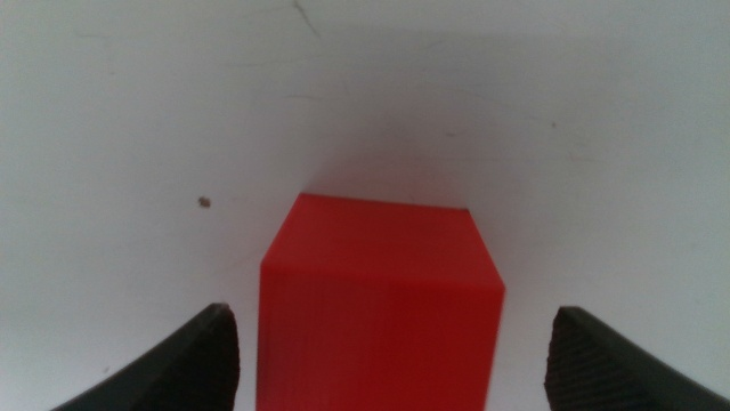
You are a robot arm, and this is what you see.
Prompt: In your own frame, how far and which ways do you need to move to touch the red cube at column 383, row 287? Use metres.
Response: left 0.003m, then up 0.018m, then back 0.007m

